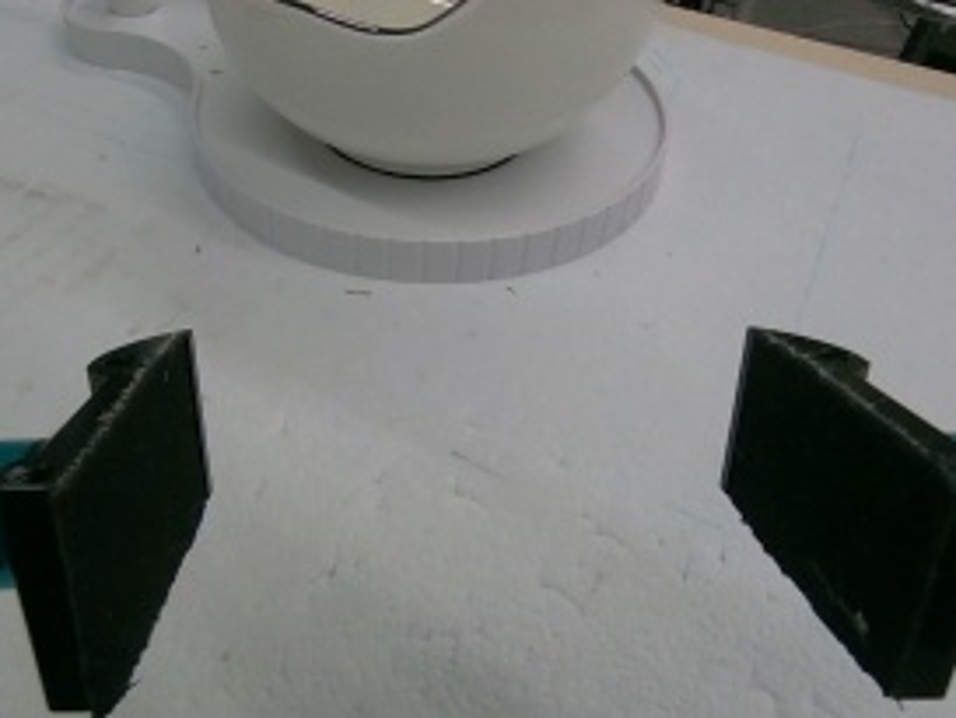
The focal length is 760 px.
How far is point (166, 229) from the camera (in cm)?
24.0
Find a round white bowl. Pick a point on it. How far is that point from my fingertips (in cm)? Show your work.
Where the fingertips would meet: at (464, 478), depth ≈ 11.2 cm
Round white bowl: at (439, 96), depth ≈ 19.2 cm
Ahead = object depth - fingertip depth = 19.2 - 11.2 = 8.0 cm
Right of the fingertips ≈ 0.0 cm
Down from the fingertips ≈ -9.1 cm
Distance = √(ahead² + right² + down²) = √(8.0² + 0.0² + (-9.1)²) = 12.1 cm
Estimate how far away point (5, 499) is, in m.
0.072
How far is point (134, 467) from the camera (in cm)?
8.9
